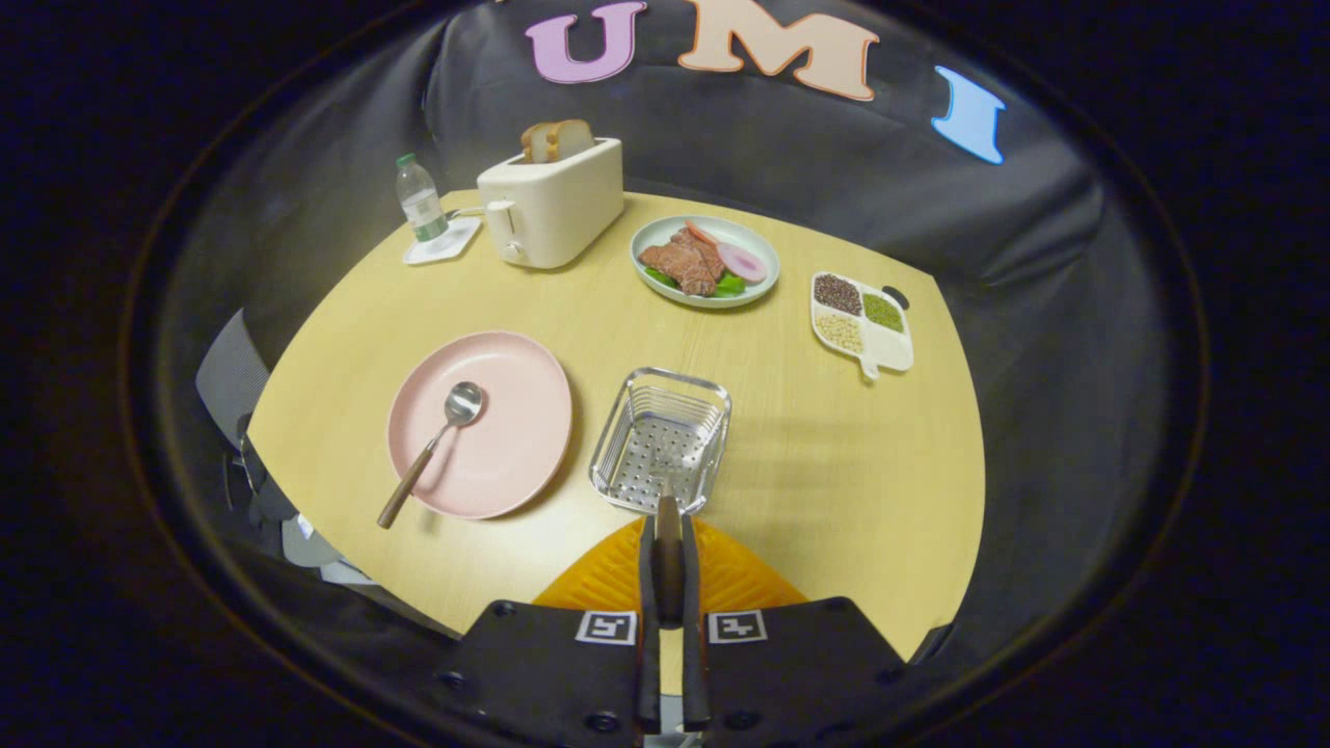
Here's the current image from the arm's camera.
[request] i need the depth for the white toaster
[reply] 12.8 inches
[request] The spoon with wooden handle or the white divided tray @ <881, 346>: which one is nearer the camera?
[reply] the spoon with wooden handle
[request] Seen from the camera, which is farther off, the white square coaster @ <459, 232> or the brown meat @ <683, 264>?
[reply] the white square coaster
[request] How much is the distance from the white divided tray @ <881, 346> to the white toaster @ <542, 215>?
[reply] 17.8 inches
